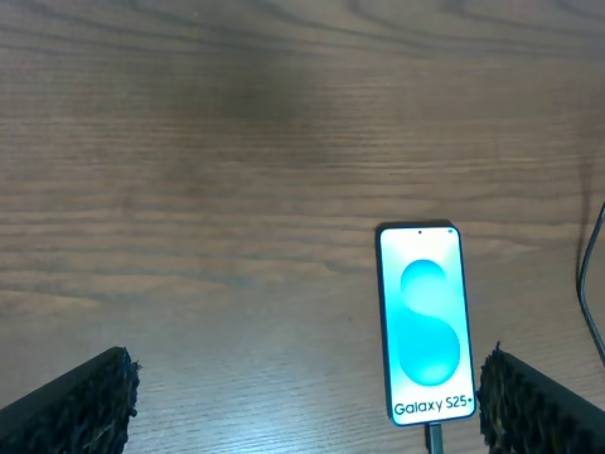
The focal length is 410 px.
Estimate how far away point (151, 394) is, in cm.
28.6
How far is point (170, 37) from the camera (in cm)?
32.7
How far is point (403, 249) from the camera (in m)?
0.337
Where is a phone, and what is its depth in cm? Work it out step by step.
Position in the image: (419, 246)
Edge pixels: (415, 222), (433, 420)
Size in the image = sqrt((433 - 415)^2 + (420 - 222)^2) = 199 px
Physical size ≈ 15.9 cm
Depth = focal length * physical size / size in the image = 410 * 15.9 / 199 = 32.8 cm
